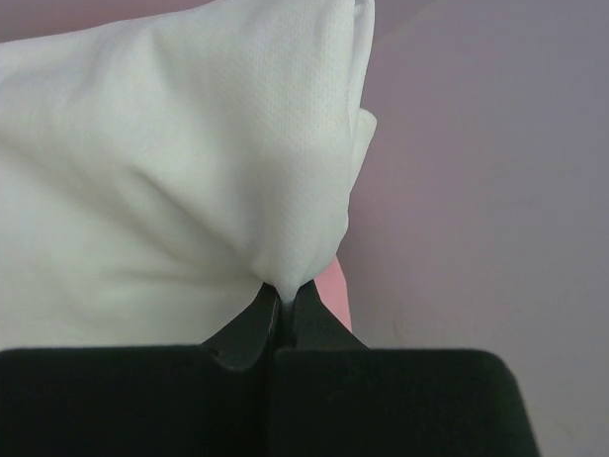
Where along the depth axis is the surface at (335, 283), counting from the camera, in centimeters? Around 33 centimeters.
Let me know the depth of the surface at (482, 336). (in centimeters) The surface at (482, 336) sits about 29 centimeters away.
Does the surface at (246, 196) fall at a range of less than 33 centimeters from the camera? Yes.
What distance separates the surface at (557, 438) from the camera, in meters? The camera is 0.26 meters from the surface at (557, 438).
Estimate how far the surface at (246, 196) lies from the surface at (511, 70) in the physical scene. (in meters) It comes to 0.22 meters.
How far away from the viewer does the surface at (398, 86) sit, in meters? Approximately 0.33 meters.
